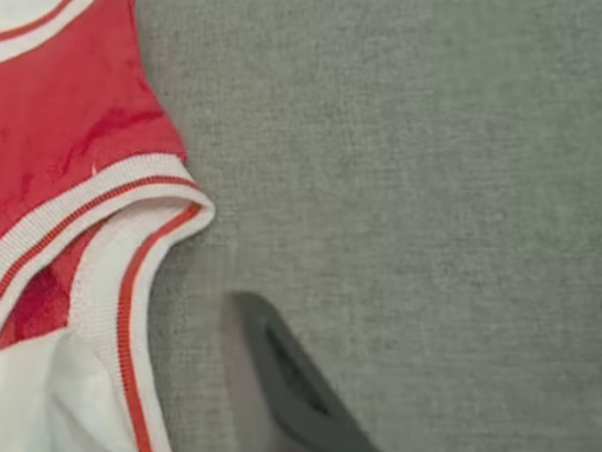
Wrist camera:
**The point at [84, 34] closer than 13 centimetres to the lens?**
No

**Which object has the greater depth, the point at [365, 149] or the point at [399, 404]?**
The point at [365, 149]

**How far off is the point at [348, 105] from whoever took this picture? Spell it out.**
Twenty-one centimetres

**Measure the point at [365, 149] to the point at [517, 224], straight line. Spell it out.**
Four centimetres

